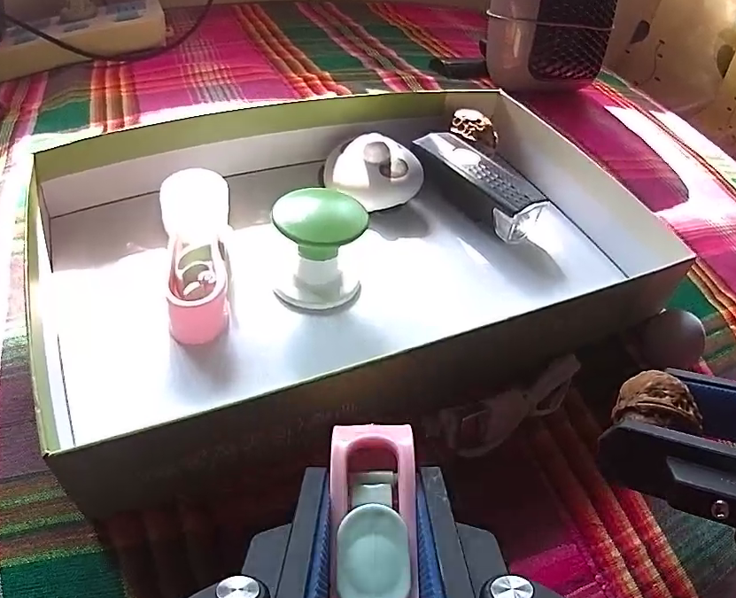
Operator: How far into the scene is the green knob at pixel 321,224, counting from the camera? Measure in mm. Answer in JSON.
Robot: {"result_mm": 180}
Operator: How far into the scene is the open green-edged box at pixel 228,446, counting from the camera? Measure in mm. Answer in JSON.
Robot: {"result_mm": 131}
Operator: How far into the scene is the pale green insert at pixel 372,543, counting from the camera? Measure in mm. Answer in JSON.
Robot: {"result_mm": 102}
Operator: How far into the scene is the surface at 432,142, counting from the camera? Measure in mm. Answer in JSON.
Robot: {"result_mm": 252}
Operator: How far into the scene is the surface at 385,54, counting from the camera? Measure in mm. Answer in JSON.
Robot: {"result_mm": 408}
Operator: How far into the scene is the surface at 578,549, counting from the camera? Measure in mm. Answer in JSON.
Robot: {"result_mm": 143}
